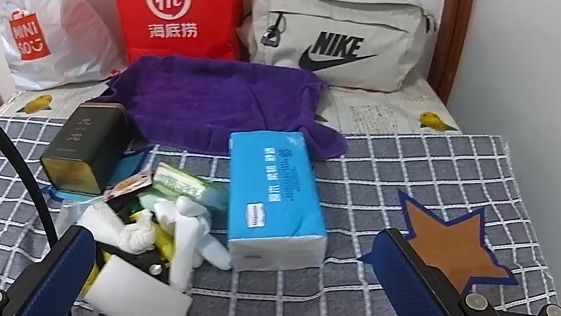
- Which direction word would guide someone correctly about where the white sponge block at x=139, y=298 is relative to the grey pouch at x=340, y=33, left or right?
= left
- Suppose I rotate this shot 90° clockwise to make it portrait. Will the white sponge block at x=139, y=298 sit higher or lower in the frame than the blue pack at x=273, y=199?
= higher
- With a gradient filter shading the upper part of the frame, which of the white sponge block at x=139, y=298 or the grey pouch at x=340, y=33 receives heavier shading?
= the grey pouch
